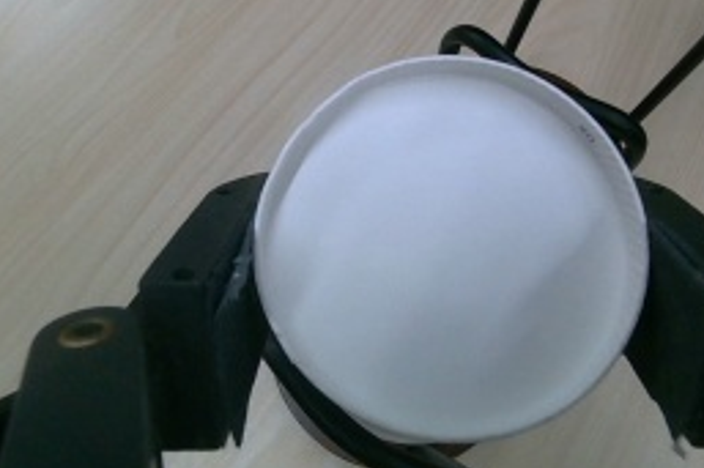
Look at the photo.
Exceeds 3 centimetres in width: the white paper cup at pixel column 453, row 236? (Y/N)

Y

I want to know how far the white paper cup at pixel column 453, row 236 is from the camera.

Approx. 0.081 metres

